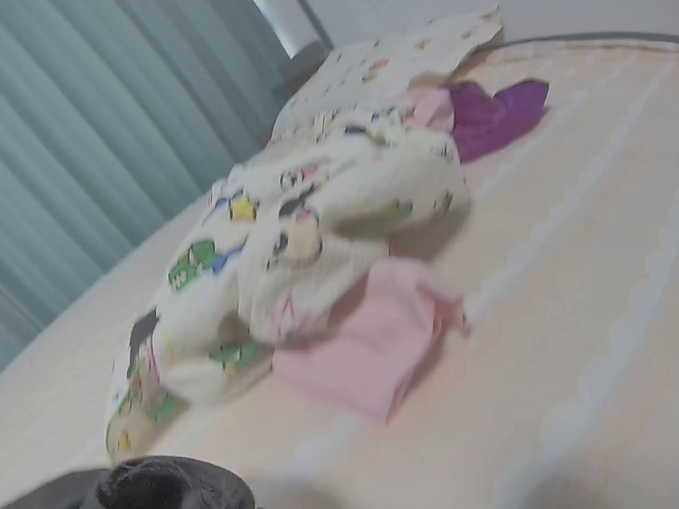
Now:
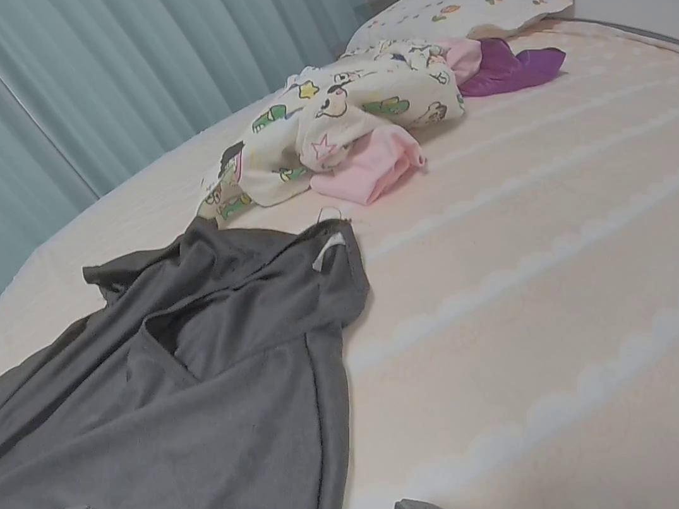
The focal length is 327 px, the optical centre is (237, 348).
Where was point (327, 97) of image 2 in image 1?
[281, 226]
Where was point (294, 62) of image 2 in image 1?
[221, 158]
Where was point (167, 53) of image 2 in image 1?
[91, 167]
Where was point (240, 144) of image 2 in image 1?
[152, 316]
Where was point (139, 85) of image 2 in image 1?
[66, 204]
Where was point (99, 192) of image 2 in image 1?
[38, 323]
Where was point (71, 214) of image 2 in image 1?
[14, 347]
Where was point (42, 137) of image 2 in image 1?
out of view
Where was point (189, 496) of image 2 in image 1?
out of view
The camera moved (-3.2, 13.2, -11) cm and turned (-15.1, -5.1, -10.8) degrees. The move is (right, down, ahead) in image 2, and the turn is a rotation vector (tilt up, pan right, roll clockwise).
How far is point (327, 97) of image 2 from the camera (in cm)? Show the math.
In image 1: (281, 226)
Lens distortion: too large to triangulate
Estimated depth: about 23.8 cm
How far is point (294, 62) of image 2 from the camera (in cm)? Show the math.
In image 1: (221, 158)
Lens distortion: too large to triangulate
Estimated depth: about 117.2 cm
